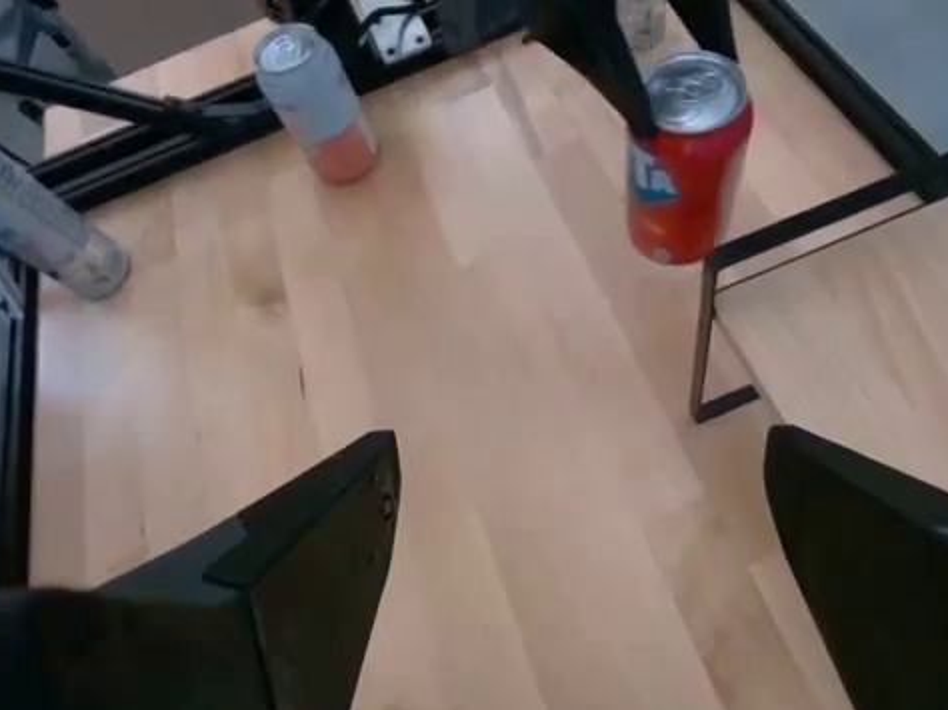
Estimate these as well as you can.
the can near (689, 161) tip-to-tip length (millimetres): 120
the can near (689, 161) camera distance (millimetres): 324
the can near (689, 161) breadth (millimetres): 62
